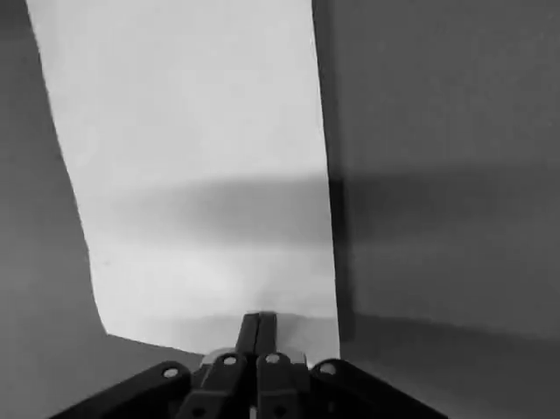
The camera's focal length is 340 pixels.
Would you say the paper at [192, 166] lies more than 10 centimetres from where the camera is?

Yep

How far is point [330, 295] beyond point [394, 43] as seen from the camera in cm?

About 3 centimetres

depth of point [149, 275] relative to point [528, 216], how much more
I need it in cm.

About 7 centimetres

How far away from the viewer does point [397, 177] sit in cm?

About 13 centimetres

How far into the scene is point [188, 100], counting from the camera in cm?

About 15 centimetres

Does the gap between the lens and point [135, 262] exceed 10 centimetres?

Yep

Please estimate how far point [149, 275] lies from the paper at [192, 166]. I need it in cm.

About 7 centimetres

